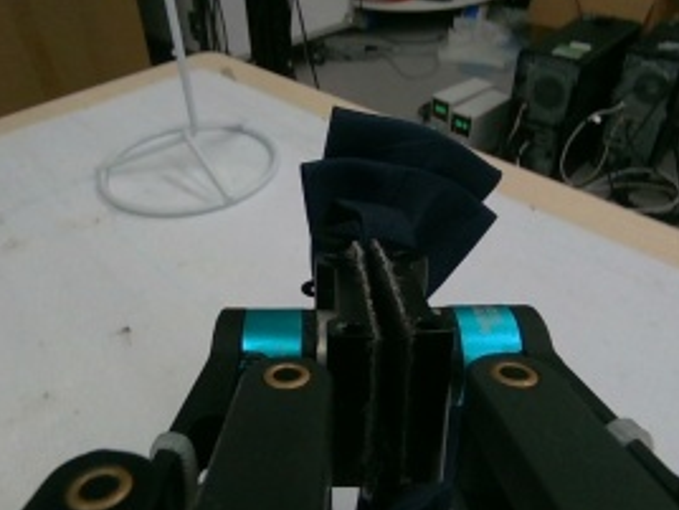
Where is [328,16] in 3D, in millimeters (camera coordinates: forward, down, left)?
(2449, -1050, 54)

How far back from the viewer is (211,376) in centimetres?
8.1

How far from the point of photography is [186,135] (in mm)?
454

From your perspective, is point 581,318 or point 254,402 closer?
point 254,402

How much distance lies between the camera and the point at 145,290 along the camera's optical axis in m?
0.311

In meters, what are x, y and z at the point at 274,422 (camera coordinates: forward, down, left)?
(0.061, 0.019, 0.007)

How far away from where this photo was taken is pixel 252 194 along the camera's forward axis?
38.7cm

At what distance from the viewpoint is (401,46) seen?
2648 mm

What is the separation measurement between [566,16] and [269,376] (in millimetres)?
2736

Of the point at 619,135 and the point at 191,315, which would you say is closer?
the point at 191,315

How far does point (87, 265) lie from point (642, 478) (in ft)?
1.093

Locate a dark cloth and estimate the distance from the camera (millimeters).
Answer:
(399, 206), 140 millimeters

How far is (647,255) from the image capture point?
0.325 m

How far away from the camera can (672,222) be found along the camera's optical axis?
1455 millimetres

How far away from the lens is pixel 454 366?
0.268 ft

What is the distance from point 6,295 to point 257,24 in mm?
1140

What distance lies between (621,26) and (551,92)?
13.47 inches

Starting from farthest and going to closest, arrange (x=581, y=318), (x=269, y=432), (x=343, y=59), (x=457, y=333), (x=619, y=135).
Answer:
(x=343, y=59), (x=619, y=135), (x=581, y=318), (x=457, y=333), (x=269, y=432)
